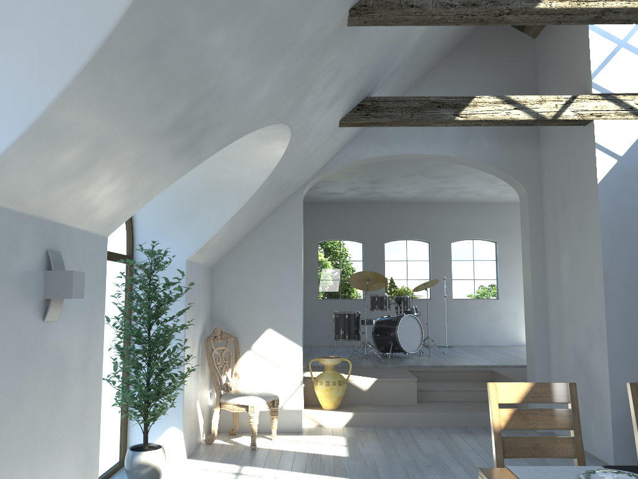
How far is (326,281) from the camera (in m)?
11.5

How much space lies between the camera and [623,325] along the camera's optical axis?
193 inches

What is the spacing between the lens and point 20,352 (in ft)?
7.54

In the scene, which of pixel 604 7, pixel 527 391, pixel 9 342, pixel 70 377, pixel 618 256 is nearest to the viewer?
pixel 9 342

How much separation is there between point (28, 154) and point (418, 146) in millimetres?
4955

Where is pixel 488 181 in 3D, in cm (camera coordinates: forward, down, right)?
(944, -100, 290)

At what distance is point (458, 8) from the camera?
3167 mm

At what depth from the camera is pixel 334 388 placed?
638 centimetres

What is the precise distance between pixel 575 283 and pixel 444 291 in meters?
5.59

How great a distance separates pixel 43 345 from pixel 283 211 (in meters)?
4.01

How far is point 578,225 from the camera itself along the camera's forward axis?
5422 mm

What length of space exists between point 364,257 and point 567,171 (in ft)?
19.9

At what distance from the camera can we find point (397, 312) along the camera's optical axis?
32.0 feet

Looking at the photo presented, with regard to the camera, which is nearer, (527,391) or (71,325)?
(71,325)

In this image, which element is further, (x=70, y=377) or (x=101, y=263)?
(x=101, y=263)

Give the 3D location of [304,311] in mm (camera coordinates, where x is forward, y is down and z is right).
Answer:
(11322, 1475, -300)

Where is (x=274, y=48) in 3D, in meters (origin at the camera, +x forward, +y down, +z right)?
(2.86, -0.98, -0.23)

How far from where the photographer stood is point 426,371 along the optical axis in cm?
772

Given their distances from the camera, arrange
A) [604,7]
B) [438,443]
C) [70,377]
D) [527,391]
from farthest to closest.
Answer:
1. [438,443]
2. [604,7]
3. [527,391]
4. [70,377]

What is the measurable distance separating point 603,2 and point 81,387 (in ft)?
11.7

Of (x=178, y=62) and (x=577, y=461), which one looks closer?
(x=178, y=62)

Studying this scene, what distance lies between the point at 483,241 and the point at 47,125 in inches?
415

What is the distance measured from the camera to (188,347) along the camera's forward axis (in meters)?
4.67
